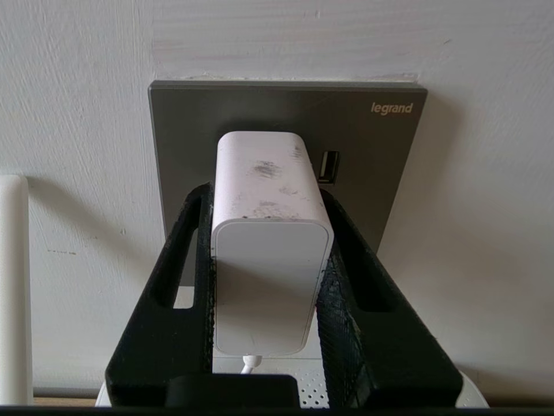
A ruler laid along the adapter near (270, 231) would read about 73 millimeters.
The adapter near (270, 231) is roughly 31 millimeters across.
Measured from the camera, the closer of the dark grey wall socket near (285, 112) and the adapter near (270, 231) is the adapter.
